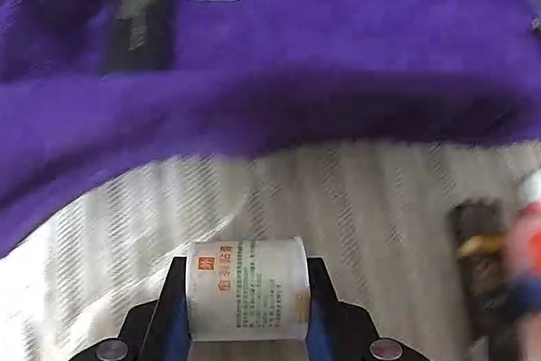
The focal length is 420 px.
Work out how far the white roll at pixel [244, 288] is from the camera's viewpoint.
Its depth is about 10.3 centimetres.
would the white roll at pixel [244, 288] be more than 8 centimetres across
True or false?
false
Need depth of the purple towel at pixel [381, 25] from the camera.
Estimated at 18.2 centimetres.
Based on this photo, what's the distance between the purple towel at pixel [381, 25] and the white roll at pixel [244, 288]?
About 13.9 centimetres.
